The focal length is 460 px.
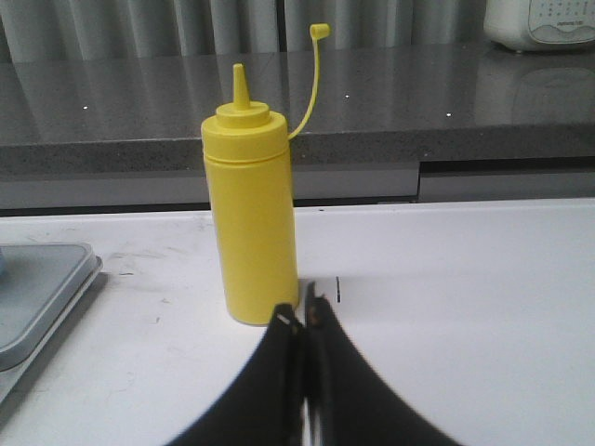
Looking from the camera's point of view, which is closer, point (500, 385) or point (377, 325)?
point (500, 385)

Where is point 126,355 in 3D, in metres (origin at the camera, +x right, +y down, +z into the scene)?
(-0.129, 0.110, 0.354)

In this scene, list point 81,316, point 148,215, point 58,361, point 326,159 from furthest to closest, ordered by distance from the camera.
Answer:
point 148,215
point 326,159
point 81,316
point 58,361

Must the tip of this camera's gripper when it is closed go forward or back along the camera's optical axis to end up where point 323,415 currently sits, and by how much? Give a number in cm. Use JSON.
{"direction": "back", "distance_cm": 4.8}

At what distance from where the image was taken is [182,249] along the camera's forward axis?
48.7 cm

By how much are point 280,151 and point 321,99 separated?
1.138ft

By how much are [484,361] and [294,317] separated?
0.903 feet

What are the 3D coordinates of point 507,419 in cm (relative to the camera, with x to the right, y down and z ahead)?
(13.1, 12.8, 28.5)

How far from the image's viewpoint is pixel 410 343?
348mm

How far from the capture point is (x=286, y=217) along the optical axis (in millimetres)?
343

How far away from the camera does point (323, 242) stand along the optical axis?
18.99 inches

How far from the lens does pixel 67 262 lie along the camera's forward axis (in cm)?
40.7

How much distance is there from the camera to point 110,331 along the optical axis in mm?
379

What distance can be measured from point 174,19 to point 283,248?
91.7cm

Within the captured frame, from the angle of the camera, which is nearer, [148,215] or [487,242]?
[487,242]

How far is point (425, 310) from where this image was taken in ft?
1.245

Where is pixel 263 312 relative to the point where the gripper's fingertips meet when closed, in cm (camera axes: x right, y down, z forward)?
(-2.8, 4.9, 25.1)

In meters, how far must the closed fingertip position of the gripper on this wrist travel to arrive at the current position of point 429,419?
0.213

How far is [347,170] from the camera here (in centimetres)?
54.3

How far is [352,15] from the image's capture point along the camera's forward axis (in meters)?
1.034

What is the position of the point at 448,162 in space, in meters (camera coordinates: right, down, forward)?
(0.180, -0.058, 0.536)

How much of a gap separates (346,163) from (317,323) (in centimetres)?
44.5

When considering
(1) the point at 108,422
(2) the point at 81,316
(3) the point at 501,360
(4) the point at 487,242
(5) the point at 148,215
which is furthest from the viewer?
(5) the point at 148,215

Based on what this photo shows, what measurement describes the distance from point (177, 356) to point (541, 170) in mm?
445

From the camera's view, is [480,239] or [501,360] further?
[480,239]

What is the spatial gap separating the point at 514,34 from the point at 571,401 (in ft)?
2.316

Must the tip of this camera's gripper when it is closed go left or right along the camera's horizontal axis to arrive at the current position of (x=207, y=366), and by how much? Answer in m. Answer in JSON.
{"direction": "left", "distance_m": 0.067}
